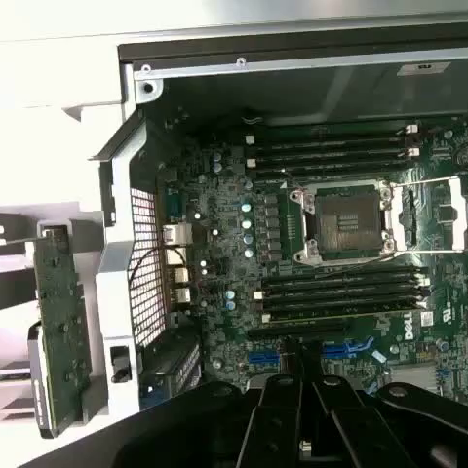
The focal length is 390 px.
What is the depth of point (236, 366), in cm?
35.6
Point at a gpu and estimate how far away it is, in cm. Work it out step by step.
Position in the image: (59, 323)
Edges: (60, 225), (65, 428)
Size in pixels = sqrt((65 - 60)^2 + (428 - 225)^2) = 203 px
Physical size: about 16.7 cm
Distance = focal length * physical size / size in pixels = 390 * 16.7 / 203 = 32.1 cm
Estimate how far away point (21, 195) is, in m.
0.37
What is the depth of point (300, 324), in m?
0.35
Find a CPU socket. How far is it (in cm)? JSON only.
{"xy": [350, 219], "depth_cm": 35.2}
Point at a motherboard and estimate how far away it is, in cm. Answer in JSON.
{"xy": [213, 244], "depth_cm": 35.2}
